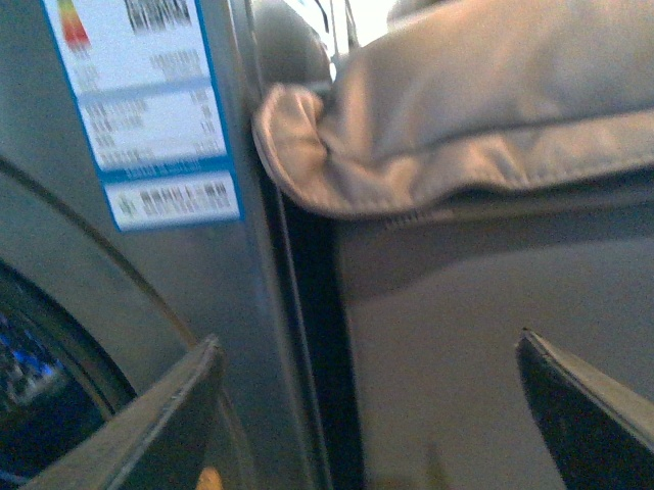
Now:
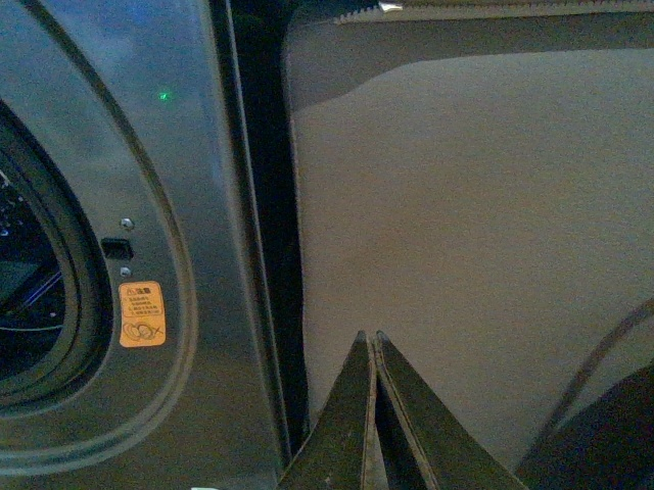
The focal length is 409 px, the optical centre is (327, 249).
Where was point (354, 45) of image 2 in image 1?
[407, 246]
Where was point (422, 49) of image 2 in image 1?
[476, 247]
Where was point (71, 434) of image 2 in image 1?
out of view
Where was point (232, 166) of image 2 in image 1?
[292, 362]
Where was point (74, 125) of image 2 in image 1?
[141, 334]
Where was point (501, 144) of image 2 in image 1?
[568, 325]
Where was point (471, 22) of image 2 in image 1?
[524, 222]
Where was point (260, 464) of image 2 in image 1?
out of view
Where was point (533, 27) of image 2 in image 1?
[587, 222]
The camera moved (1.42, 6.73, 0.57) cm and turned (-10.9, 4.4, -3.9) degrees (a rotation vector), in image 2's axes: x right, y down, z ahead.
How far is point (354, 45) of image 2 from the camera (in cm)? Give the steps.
In image 1: (407, 246)
Lens distortion: small
Without the rotation = (407, 246) rotated by (10.9, -4.4, 3.9) degrees = (379, 172)
Shift in y = 172 − 45 = 127 px
Pixels from centre = 172 − 249 = -77 px
Depth = (focal length × move down − pixels from centre × move ahead) / shift = (409 × 6.73 − (-77) × 0.57) / 127 = (2752.57 − (-43.89)) / 127 = 2796.46 / 127 = 22.0 cm
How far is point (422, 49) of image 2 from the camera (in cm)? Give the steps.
In image 1: (476, 247)
Lens distortion: small
Without the rotation = (476, 247) rotated by (10.9, -4.4, 3.9) degrees = (446, 178)
Shift in y = 178 − 49 = 129 px
Pixels from centre = 178 − 249 = -71 px
Depth = (focal length × move down − pixels from centre × move ahead) / shift = (409 × 6.73 − (-71) × 0.57) / 129 = (2752.57 − (-40.47)) / 129 = 2793.04 / 129 = 21.7 cm
